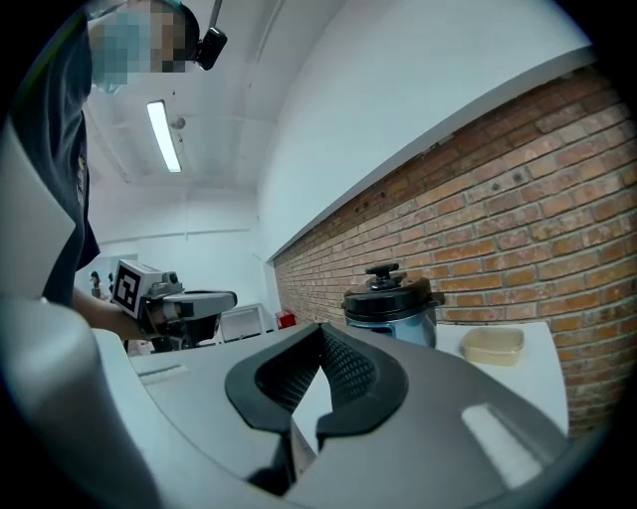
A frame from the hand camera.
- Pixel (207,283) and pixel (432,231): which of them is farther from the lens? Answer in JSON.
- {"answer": "pixel (207,283)"}
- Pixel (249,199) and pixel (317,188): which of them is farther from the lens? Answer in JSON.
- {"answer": "pixel (249,199)"}
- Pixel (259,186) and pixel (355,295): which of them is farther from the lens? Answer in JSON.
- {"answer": "pixel (259,186)"}
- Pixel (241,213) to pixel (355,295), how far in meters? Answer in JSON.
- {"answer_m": 3.19}
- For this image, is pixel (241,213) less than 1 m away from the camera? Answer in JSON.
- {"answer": false}
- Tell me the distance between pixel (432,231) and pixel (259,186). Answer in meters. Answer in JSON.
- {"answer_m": 3.20}
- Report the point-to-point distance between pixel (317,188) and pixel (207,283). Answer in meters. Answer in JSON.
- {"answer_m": 2.62}
